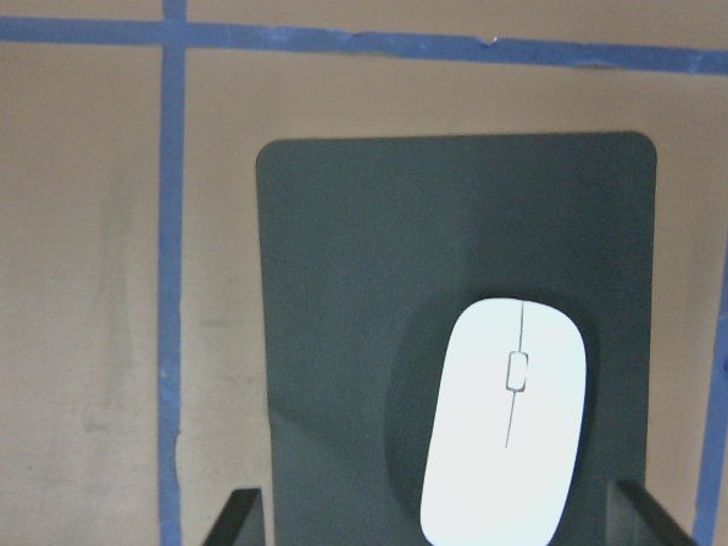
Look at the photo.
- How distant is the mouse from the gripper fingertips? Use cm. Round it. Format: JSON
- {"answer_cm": 10}
